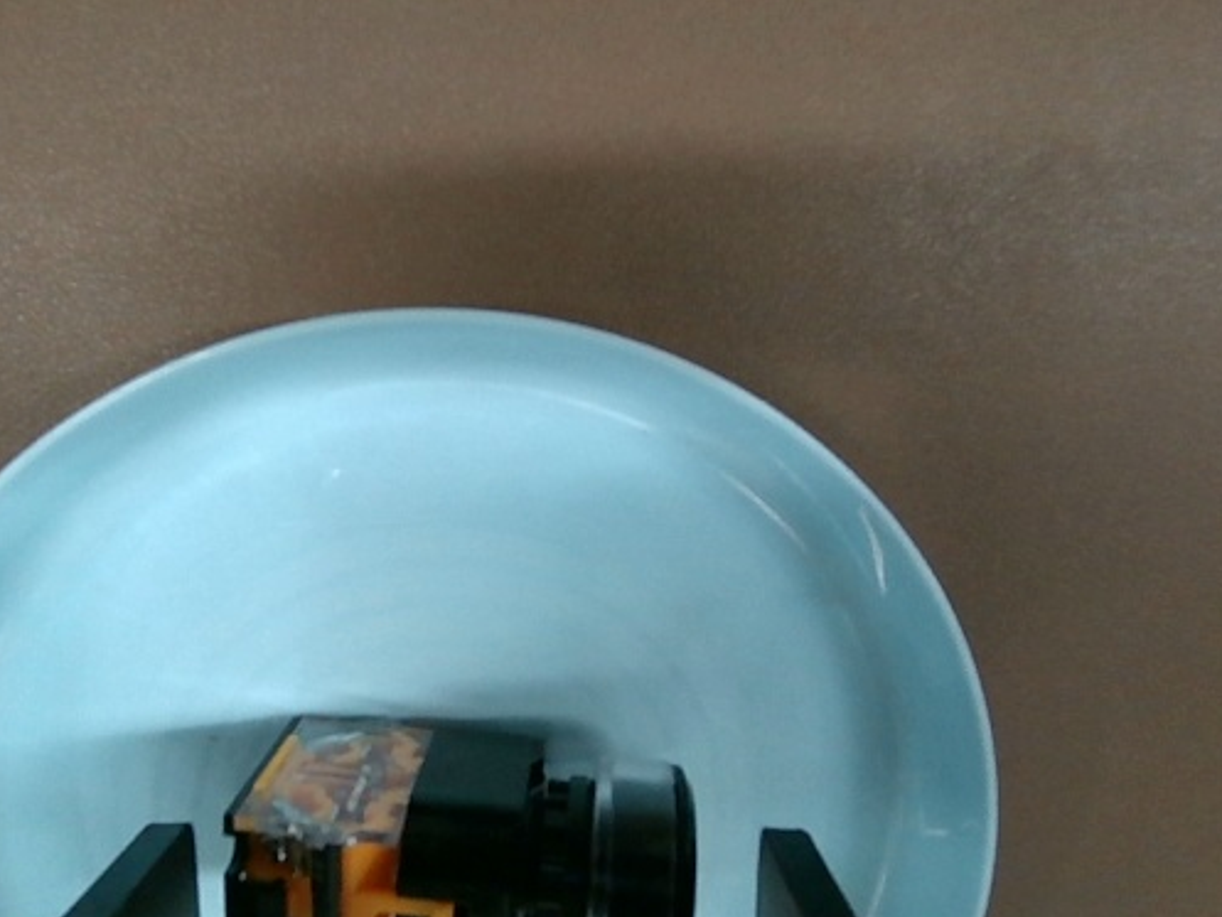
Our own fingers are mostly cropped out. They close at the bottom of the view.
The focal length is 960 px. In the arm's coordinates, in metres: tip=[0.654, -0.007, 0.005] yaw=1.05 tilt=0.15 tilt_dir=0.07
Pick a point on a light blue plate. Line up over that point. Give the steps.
Light blue plate: pixel (433, 485)
Spot straight below the gripper: (476, 879)
Error right in the image ≈ -0.005 m
Error up in the image ≈ 0.069 m
Image right, in the arm's axes = (cos(yaw), sin(yaw)) = (cos(1.05), sin(1.05)) = (0.498, 0.867)
Image up, in the arm's axes = (-sin(yaw), cos(yaw)) = (-0.867, 0.498)
Move = error right * image right + error up * image up = -0.005 * (0.498, 0.867) + 0.069 * (-0.867, 0.498) = (-0.062, 0.030) m
New position = tip + move = (0.654, -0.007) + (-0.062, 0.030) = (0.592, 0.023) m
Distance to move = sqrt((-0.062)^2 + 0.030^2) = 0.069 m
Lined up to begin with (within 0.02 m)? 0.069 >= 0.02, so no
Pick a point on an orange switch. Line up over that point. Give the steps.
Orange switch: pixel (453, 866)
Spot straight below the gripper: (476, 879)
Error right in the image ≈ -0.003 m
Error up in the image ≈ 0.019 m
Image right, in the arm's axes = (cos(yaw), sin(yaw)) = (cos(1.05), sin(1.05)) = (0.498, 0.867)
Image up, in the arm's axes = (-sin(yaw), cos(yaw)) = (-0.867, 0.498)
Move = error right * image right + error up * image up = -0.003 * (0.498, 0.867) + 0.019 * (-0.867, 0.498) = (-0.018, 0.007) m
New position = tip + move = (0.654, -0.007) + (-0.018, 0.007) = (0.636, 0.000) m
Distance to move = sqrt((-0.018)^2 + 0.007^2) = 0.019 m
Lined up to begin with (within 0.02 m)? 0.019 < 0.02, so yes
